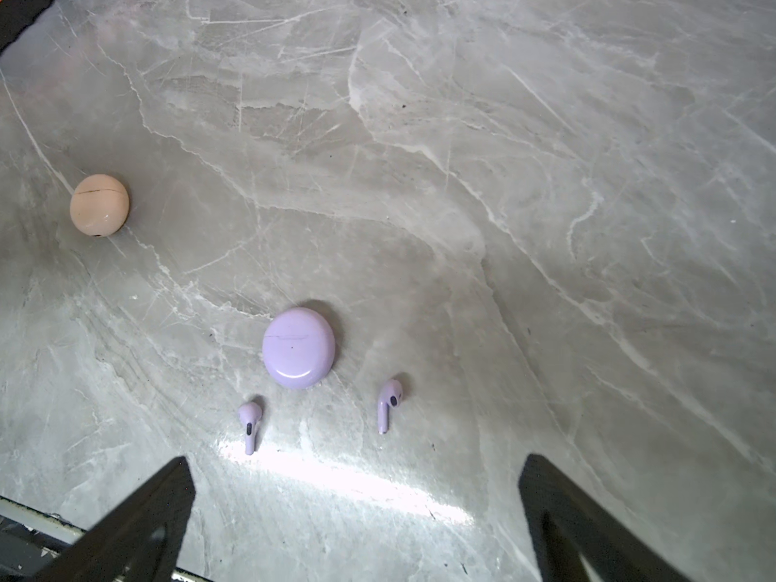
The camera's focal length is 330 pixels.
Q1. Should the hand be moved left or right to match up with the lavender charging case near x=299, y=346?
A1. Left

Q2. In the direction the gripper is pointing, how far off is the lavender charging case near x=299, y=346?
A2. 0.109 m

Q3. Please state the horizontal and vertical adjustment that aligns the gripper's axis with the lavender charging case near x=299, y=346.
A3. 0.034 m to the left / 0.035 m down

